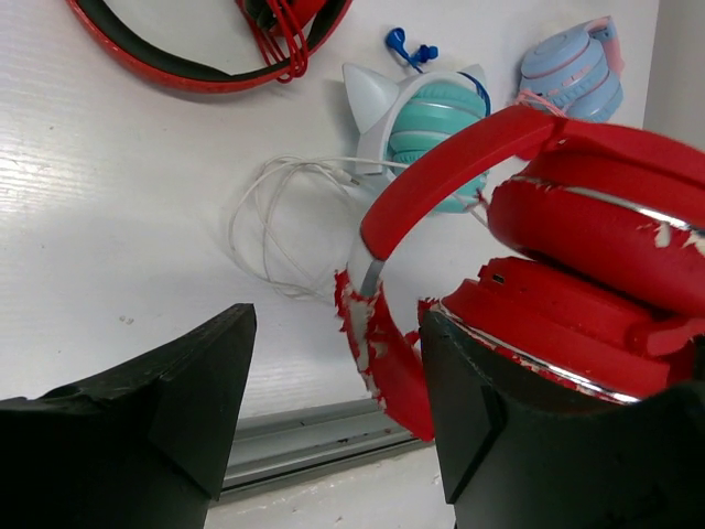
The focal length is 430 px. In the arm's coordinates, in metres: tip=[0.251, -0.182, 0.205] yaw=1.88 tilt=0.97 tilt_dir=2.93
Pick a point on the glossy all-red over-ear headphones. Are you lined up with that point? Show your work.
Glossy all-red over-ear headphones: at (600, 313)
Spot straight below the gripper: (334, 316)
Offset right in the image ≈ 0.061 m
Offset up in the image ≈ 0.005 m
Image right, in the arm's axes = (cos(yaw), sin(yaw)) = (cos(1.88), sin(1.88)) = (-0.304, 0.953)
Image up, in the arm's axes = (-sin(yaw), cos(yaw)) = (-0.953, -0.304)
Move = offset right × image right + offset up × image up = 0.061 × (-0.304, 0.953) + 0.005 × (-0.953, -0.304) = (-0.023, 0.057) m
Goal = tip + move = (0.251, -0.182) + (-0.023, 0.057) = (0.228, -0.125) m
Length of the move = √((-0.023)² + 0.057²) = 0.061 m
Lined up (within 0.02 m)? 0.061 ≥ 0.02, so no
